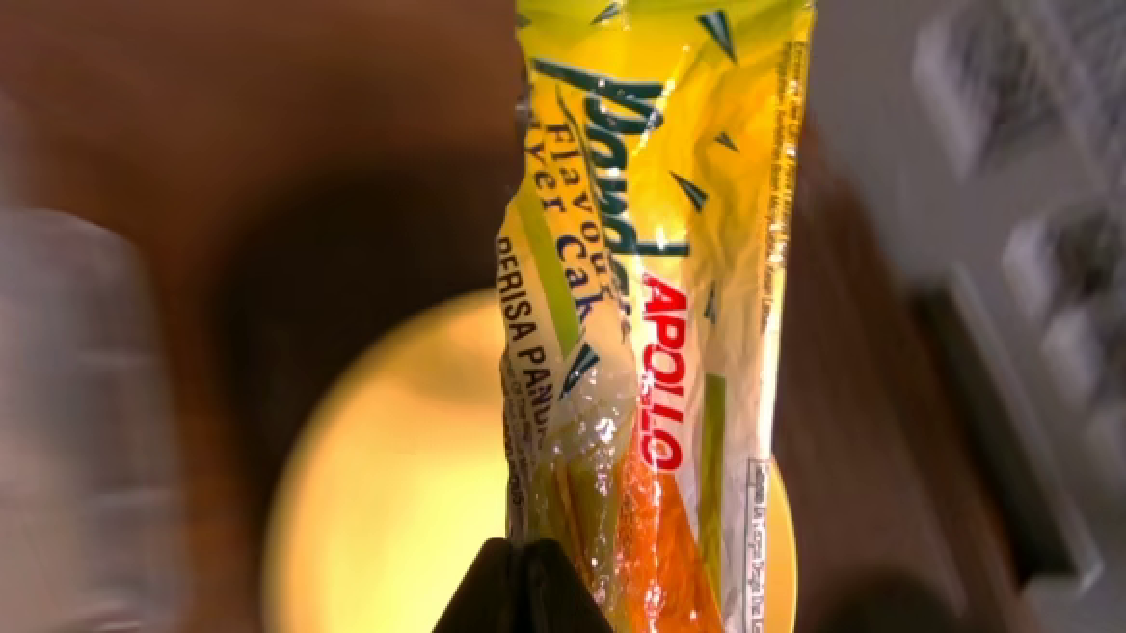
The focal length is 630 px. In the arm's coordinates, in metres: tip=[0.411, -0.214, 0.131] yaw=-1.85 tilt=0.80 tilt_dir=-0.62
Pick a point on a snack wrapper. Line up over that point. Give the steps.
Snack wrapper: at (644, 232)
Going straight down, the gripper lands at: (507, 569)
Error right in the picture ≈ 0.018 m
Error up in the picture ≈ 0.053 m
Picture right, in the arm's axes = (cos(yaw), sin(yaw)) = (cos(-1.85), sin(-1.85)) = (-0.276, -0.961)
Picture up, in the arm's axes = (-sin(yaw), cos(yaw)) = (0.961, -0.276)
Move = error right · picture right + error up · picture up = 0.018 · (-0.276, -0.961) + 0.053 · (0.961, -0.276) = (0.046, -0.032) m
New position = tip + move = (0.411, -0.214) + (0.046, -0.032) = (0.457, -0.246) m
Length of the move = √(0.046² + (-0.032)²) = 0.056 m
Lined up before the move (within 0.02 m)? 0.056 ≥ 0.02, so no
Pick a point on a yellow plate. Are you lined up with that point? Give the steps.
Yellow plate: at (390, 493)
Going straight down, the gripper lands at: (507, 569)
Error right in the picture ≈ 0.000 m
Error up in the picture ≈ 0.019 m
Picture right, in the arm's axes = (cos(yaw), sin(yaw)) = (cos(-1.85), sin(-1.85)) = (-0.276, -0.961)
Picture up, in the arm's axes = (-sin(yaw), cos(yaw)) = (0.961, -0.276)
Move = error right · picture right + error up · picture up = 0.000 · (-0.276, -0.961) + 0.019 · (0.961, -0.276) = (0.018, -0.005) m
New position = tip + move = (0.411, -0.214) + (0.018, -0.005) = (0.429, -0.219) m
Length of the move = √(0.018² + (-0.005)²) = 0.019 m
Lined up (within 0.02 m)? 0.019 < 0.02, so yes
